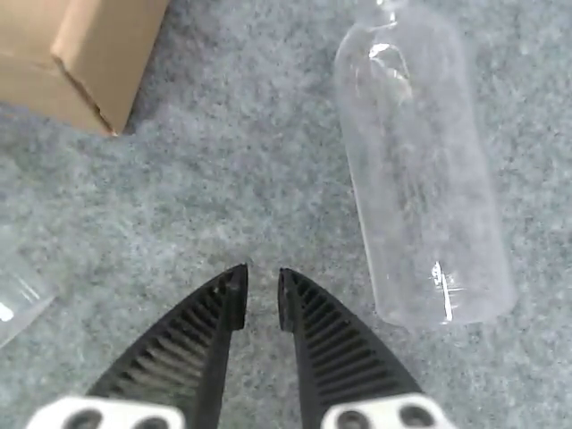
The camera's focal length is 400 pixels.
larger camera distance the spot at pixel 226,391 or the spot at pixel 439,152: the spot at pixel 439,152
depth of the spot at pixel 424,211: 0.16 metres
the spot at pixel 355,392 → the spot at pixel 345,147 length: 0.09 metres
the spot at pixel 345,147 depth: 0.15 metres
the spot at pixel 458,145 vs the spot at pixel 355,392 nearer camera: the spot at pixel 355,392
